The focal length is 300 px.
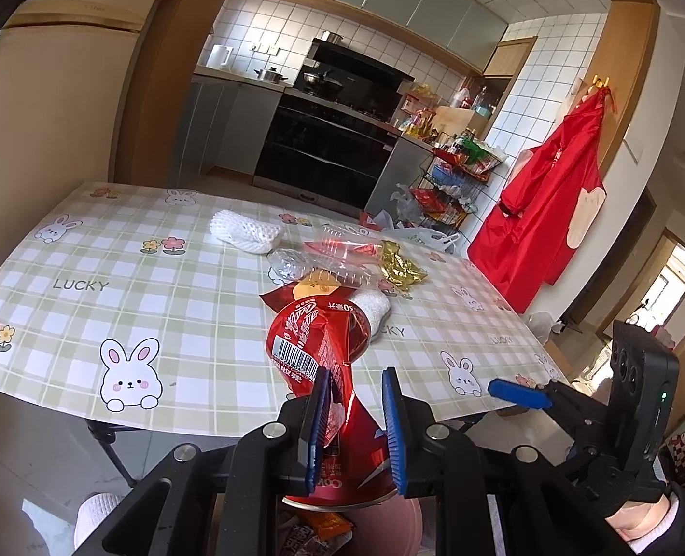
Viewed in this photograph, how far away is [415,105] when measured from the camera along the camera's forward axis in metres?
2.301

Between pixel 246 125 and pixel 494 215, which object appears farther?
pixel 246 125

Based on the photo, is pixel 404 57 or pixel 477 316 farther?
pixel 404 57

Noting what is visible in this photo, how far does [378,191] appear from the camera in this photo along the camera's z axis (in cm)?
223.5

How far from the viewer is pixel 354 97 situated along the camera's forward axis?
218.9 centimetres

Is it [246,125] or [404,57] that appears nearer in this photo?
[246,125]

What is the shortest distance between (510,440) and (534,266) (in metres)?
0.790

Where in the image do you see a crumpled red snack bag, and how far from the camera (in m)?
(307,344), 0.136 m

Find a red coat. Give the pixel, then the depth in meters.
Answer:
(550, 204), 0.856 meters

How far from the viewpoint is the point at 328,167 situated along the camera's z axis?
2.151 metres

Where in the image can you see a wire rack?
(453, 179)

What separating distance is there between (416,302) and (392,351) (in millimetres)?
190

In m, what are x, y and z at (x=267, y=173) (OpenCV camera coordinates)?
(-0.577, -0.802, 2.132)

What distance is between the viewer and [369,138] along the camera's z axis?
203.3cm

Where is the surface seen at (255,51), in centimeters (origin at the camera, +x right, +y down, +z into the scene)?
(-77.9, -199.5, 196.1)

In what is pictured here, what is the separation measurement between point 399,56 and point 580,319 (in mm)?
3867

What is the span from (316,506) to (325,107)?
7.286 ft

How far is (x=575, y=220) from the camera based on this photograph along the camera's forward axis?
2.859 ft

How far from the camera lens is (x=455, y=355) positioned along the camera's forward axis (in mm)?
495

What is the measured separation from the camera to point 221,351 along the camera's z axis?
319 mm
